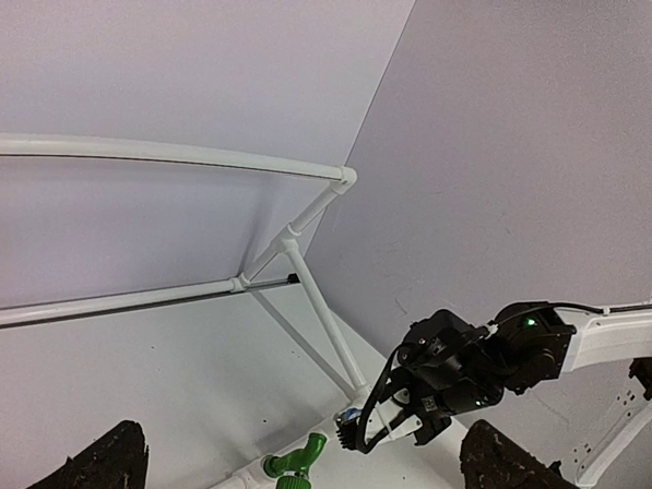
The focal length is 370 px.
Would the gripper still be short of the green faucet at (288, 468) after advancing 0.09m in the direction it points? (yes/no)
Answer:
Yes.
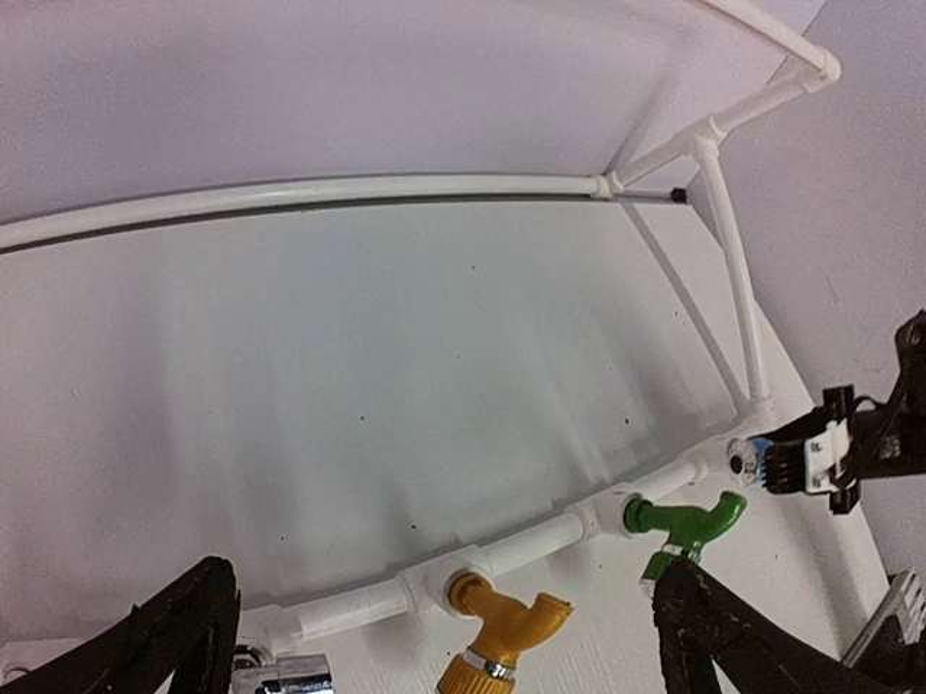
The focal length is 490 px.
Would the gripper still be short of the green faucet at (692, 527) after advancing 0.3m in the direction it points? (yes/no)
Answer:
No.
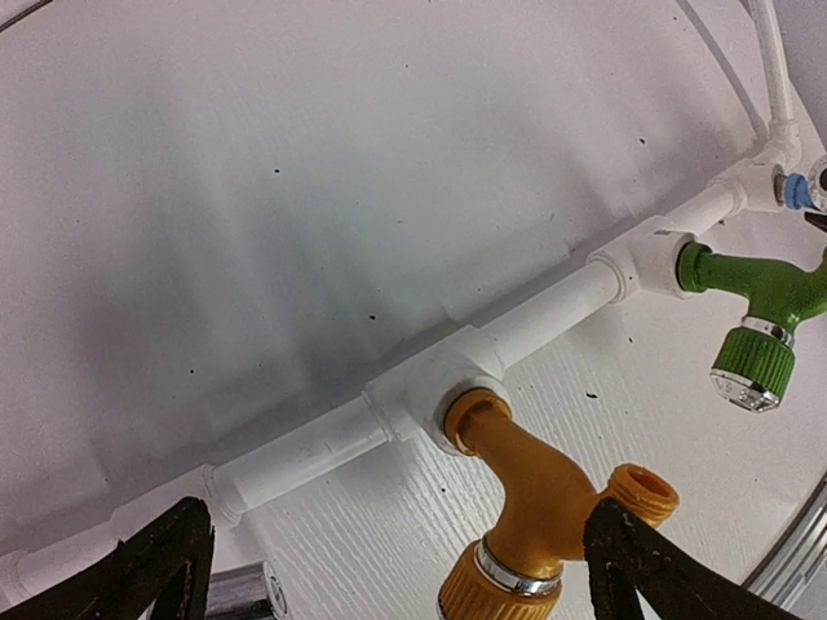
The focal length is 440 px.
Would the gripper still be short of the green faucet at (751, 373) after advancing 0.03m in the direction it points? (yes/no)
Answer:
Yes.
